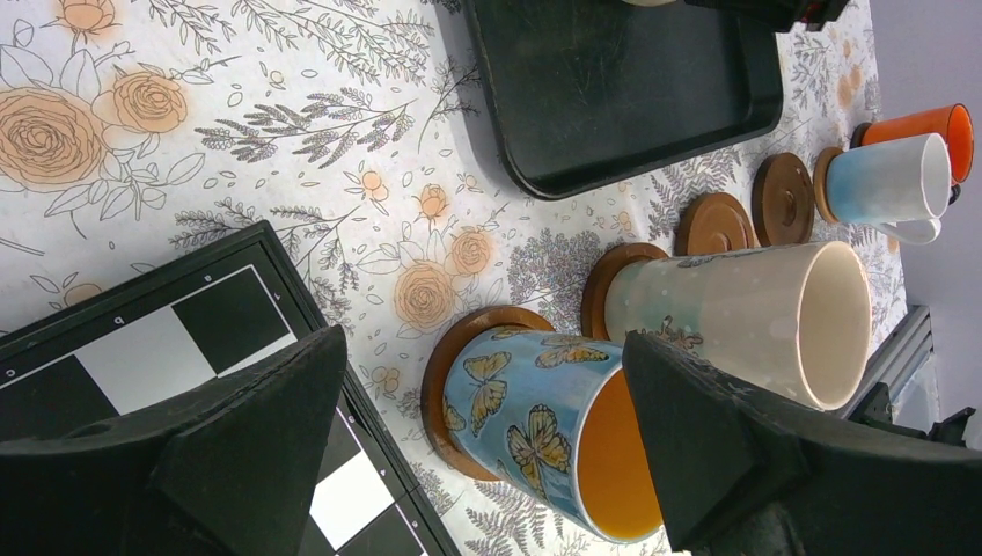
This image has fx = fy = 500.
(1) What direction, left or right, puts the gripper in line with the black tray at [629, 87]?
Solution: right
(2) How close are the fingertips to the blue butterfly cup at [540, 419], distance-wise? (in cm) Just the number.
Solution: 7.8
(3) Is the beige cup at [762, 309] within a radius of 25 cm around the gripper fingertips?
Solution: yes
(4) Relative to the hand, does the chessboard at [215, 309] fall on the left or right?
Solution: left
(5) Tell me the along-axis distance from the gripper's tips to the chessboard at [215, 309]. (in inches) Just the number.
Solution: 1.8
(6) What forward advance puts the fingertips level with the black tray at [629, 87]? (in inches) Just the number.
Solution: 11.2
